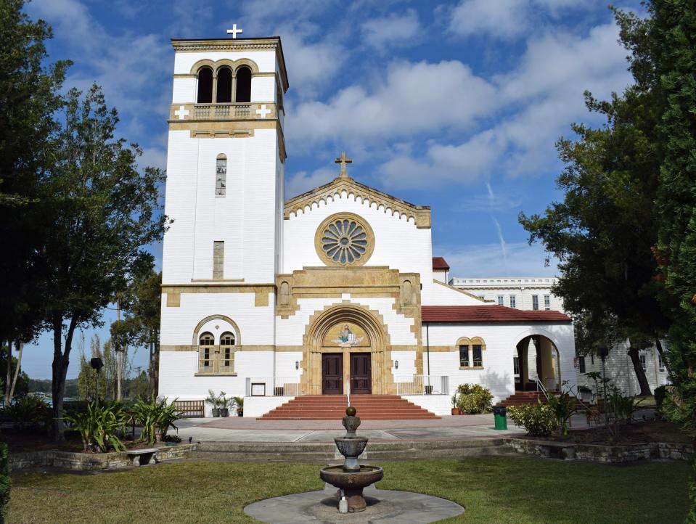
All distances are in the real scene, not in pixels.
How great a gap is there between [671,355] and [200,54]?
30252 millimetres

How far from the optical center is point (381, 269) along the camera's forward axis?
30.3 m

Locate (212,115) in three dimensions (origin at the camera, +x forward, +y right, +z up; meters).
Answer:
(31.00, -7.24, 7.80)

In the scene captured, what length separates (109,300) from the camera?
64.4ft

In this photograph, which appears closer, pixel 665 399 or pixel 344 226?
pixel 665 399

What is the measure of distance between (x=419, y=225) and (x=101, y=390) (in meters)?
27.0

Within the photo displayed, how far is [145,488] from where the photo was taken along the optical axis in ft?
38.8

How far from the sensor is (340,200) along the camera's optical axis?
33.3m

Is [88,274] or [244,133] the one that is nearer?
[88,274]

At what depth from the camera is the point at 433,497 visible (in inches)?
424

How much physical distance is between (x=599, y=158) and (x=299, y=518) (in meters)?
15.2

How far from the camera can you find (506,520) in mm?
8891

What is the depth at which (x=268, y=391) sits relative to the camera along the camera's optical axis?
92.5ft

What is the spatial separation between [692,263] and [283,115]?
3117cm

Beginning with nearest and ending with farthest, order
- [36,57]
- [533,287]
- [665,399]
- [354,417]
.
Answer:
[665,399] < [354,417] < [36,57] < [533,287]

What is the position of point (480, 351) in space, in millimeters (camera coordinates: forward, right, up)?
(31188, 7086, -4808)

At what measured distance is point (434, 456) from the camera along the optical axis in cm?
1570

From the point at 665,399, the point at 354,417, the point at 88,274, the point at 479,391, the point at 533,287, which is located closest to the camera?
the point at 665,399

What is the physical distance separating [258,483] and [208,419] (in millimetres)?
15219

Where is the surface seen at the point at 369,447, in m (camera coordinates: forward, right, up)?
(15.95, 0.58, -5.09)

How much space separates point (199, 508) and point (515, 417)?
10.9 metres

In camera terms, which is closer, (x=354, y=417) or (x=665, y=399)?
(x=665, y=399)

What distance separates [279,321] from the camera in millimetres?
29766
